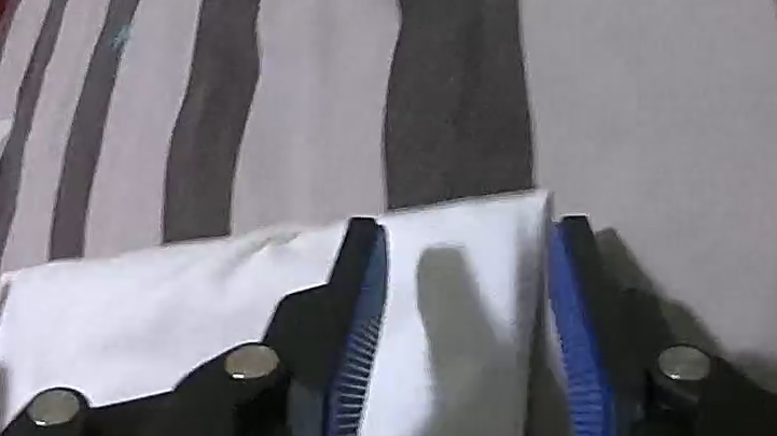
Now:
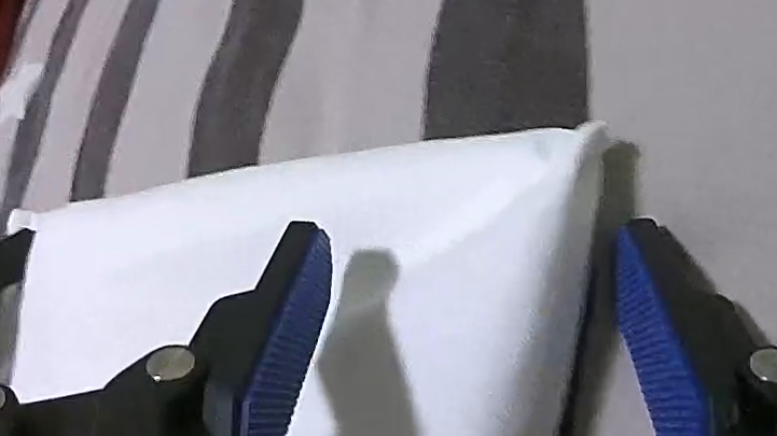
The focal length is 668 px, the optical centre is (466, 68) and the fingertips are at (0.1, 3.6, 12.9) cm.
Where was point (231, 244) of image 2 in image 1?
[216, 297]
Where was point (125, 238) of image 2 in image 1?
[108, 291]
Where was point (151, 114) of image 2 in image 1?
[122, 171]
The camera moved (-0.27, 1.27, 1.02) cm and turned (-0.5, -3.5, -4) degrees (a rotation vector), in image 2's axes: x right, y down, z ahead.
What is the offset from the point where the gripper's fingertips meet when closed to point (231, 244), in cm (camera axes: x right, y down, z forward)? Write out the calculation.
In image 1: (216, 297)
Lens distortion: too large to triangulate
Depth by eye ≈ 16.2 cm
Right of the camera ≈ -6.1 cm
Down from the camera ≈ 4.6 cm
Offset = (right, down, depth) - fingertips = (-6.1, 4.6, 16.2) - (0.1, 3.6, 12.9) = (-6.2, 1.0, 3.3) cm
Between the fingers? no
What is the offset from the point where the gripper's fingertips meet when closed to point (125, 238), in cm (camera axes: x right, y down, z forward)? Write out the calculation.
In image 1: (108, 291)
Lens distortion: too large to triangulate
Depth by eye ≈ 18.8 cm
Right of the camera ≈ -10.9 cm
Down from the camera ≈ 5.4 cm
Offset = (right, down, depth) - fingertips = (-10.9, 5.4, 18.8) - (0.1, 3.6, 12.9) = (-11.0, 1.8, 5.9) cm
Between the fingers? no
